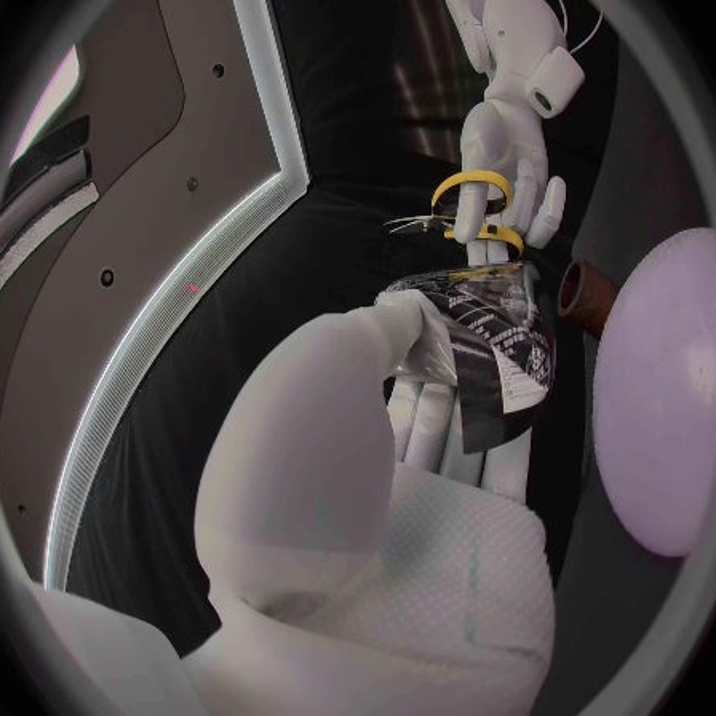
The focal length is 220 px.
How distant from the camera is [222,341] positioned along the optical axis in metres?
0.888

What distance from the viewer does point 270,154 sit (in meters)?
1.102

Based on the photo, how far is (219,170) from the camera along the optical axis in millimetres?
902

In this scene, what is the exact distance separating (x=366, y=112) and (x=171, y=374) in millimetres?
1535

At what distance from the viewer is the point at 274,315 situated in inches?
35.86

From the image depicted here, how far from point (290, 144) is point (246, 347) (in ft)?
3.752

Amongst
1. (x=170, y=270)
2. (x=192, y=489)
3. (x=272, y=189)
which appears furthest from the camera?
(x=272, y=189)

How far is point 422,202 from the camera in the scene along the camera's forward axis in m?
1.144

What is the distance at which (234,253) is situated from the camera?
1.149 metres

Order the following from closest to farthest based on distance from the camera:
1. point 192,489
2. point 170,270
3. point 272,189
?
1. point 192,489
2. point 170,270
3. point 272,189

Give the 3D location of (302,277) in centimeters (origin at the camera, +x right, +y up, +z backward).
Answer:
(-26.4, 31.1, -99.7)

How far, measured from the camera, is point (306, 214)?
50.15 inches

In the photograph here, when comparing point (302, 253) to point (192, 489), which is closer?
point (192, 489)

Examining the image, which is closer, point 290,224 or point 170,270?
point 170,270

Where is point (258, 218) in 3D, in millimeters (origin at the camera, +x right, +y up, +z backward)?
(-642, 721, -1206)

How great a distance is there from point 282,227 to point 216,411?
985 mm

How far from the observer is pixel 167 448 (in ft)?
2.264

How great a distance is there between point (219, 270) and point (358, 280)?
0.859 meters

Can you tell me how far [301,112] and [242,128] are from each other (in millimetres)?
409

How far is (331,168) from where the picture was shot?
1.292 meters

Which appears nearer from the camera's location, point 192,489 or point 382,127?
point 192,489

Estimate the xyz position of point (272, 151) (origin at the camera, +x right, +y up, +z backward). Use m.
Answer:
(-0.548, 1.067, -1.097)

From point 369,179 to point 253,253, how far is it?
83.6 cm
